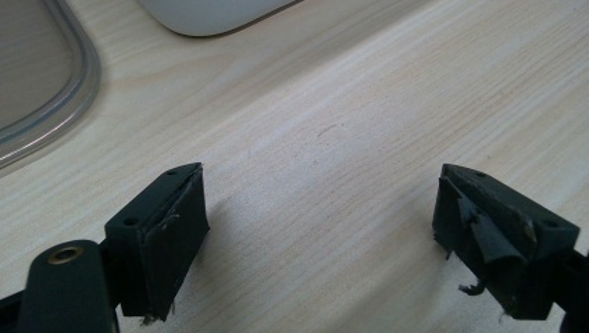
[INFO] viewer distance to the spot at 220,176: 111 millimetres
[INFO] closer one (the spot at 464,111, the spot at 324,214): the spot at 324,214
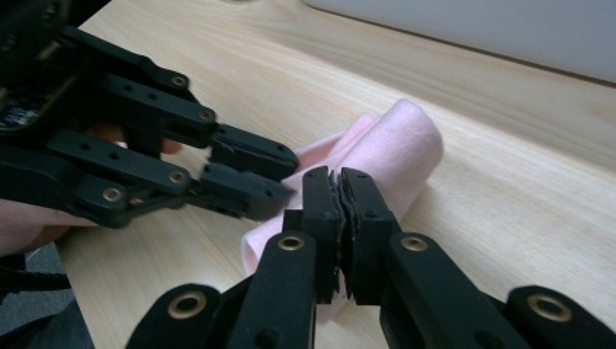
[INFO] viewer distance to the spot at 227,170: 128 millimetres
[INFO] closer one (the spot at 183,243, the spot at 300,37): the spot at 183,243
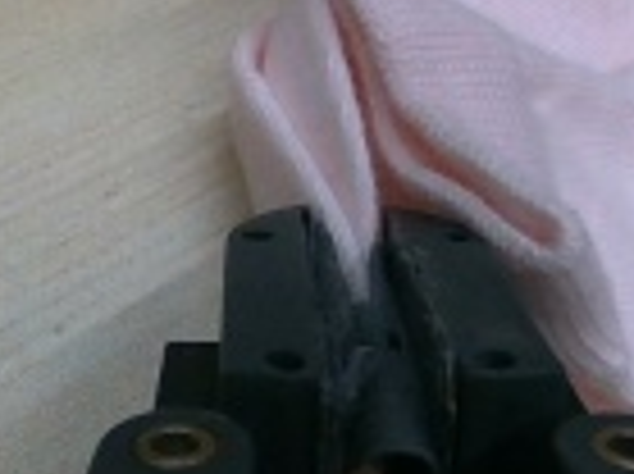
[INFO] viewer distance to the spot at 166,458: 68 millimetres
